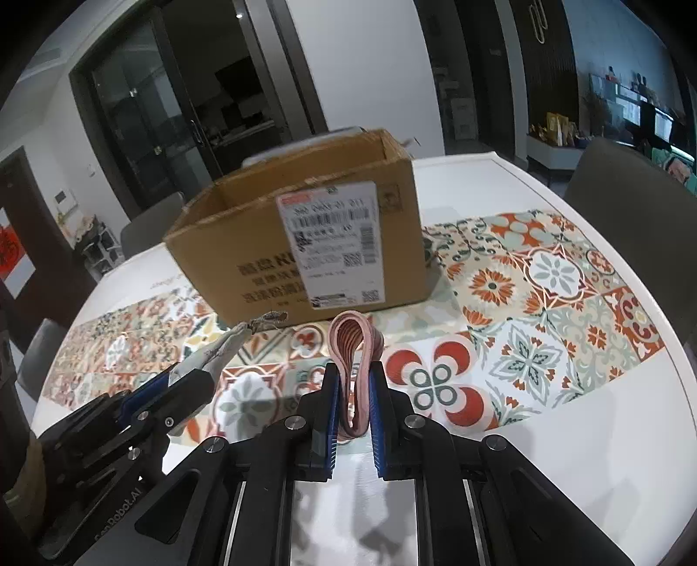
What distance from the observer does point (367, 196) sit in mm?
184

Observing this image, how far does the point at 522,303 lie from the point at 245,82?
12.494 ft

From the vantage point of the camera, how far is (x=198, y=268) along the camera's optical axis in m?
0.23

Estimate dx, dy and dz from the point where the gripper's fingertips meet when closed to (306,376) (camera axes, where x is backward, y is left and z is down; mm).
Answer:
(-116, 45, 36)

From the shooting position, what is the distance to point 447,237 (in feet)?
1.11

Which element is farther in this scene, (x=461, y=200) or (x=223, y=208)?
(x=461, y=200)

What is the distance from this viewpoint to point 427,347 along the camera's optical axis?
0.24 metres

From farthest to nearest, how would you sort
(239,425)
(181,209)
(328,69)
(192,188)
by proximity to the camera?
(192,188) → (328,69) → (181,209) → (239,425)

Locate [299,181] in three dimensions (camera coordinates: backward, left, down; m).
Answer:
(-0.308, 0.066, -0.148)

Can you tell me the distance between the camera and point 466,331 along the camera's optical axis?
23.5 centimetres

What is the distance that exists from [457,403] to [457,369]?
31mm

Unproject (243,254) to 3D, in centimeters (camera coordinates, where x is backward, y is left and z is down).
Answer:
(-21.7, 9.4, -3.9)

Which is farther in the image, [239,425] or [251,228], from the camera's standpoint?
[239,425]

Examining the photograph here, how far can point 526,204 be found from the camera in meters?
0.35

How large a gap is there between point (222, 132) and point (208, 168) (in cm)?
230.7

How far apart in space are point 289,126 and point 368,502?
1675mm

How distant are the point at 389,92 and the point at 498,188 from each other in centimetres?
102.0

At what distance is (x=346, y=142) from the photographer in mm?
275

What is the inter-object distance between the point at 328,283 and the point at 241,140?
345.6 centimetres

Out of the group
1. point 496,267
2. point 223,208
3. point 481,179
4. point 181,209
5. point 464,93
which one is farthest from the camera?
point 464,93

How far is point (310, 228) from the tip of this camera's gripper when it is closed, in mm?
122

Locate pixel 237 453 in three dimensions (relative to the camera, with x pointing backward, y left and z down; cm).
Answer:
(-6.6, 3.5, 4.6)

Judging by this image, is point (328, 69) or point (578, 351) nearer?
point (578, 351)

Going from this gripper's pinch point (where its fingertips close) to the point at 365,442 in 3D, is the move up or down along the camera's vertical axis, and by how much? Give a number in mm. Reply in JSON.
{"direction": "down", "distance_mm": 75}

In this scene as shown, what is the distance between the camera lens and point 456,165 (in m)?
0.51

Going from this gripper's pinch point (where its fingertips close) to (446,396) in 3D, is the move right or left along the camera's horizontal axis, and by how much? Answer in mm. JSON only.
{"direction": "right", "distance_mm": 75}

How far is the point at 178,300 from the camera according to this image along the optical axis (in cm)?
40.7
